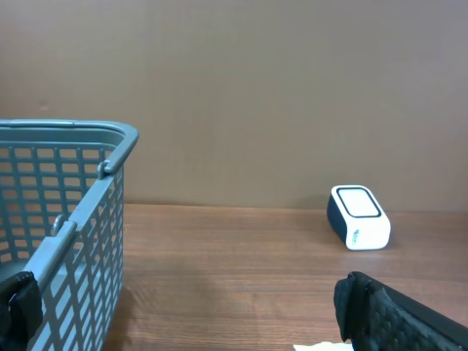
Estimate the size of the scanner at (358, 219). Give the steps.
True size ~ 14.1 cm
Edges: (358, 185), (358, 250)
Apparent size = 250 - 185 = 65 px
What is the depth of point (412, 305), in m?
0.072
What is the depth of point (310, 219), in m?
0.728
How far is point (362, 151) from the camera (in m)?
0.702
